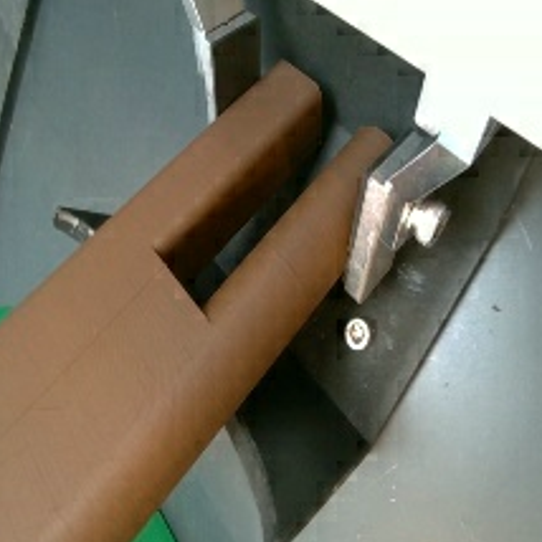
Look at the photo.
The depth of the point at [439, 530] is 15 centimeters.
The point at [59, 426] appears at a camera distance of 9 centimeters.
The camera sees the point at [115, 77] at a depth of 25 centimeters.
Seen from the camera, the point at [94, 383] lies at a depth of 9 centimeters.
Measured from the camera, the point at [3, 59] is 30 centimeters away.
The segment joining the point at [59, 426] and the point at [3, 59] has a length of 30 centimeters.
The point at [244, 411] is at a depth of 12 centimeters.
